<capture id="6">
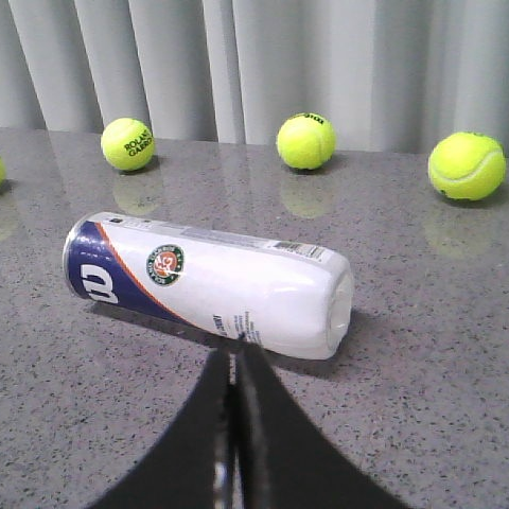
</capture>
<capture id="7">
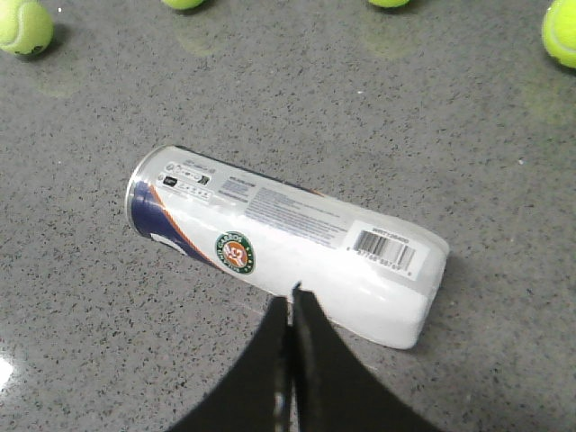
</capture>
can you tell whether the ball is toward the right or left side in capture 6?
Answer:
right
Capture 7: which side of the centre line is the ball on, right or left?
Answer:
left
